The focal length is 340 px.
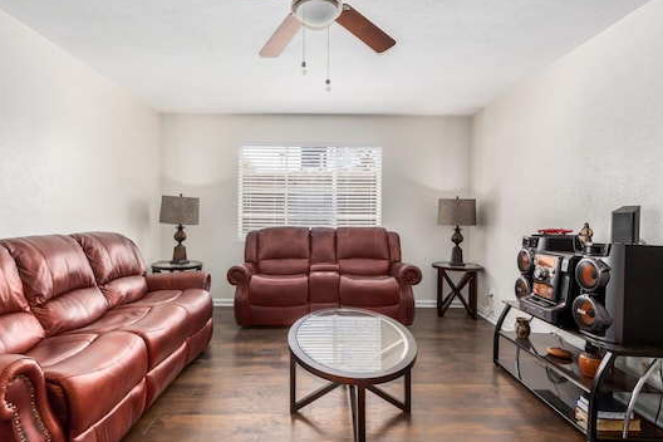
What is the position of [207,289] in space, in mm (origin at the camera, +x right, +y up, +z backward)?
(-1175, -643, -3200)

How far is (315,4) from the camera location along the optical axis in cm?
164

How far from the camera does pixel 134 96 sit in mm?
3834

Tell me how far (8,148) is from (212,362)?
2.17 m

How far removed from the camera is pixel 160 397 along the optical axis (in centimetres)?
228

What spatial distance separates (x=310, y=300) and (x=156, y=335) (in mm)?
1954

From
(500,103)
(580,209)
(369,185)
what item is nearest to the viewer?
(580,209)

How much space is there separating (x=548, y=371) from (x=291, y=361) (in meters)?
2.03

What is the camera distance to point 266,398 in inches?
90.5

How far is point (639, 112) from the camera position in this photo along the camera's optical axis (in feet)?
7.57

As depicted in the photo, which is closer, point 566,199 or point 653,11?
point 653,11

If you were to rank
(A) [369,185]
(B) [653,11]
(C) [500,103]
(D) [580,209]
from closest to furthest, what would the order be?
(B) [653,11], (D) [580,209], (C) [500,103], (A) [369,185]

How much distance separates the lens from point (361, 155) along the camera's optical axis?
473cm

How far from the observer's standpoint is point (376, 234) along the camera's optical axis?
441 cm

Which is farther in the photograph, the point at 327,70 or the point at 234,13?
the point at 327,70

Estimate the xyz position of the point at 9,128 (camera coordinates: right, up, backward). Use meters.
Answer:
(-2.25, 0.64, -2.26)

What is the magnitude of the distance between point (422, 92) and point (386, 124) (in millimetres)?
984

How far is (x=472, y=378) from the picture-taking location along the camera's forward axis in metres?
2.69

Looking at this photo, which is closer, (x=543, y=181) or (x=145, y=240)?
(x=543, y=181)

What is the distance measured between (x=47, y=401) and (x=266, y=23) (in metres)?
2.46

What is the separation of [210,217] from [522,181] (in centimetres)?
374

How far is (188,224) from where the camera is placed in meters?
3.93

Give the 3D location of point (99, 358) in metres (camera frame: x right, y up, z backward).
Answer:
(-1.15, -0.68, -1.65)
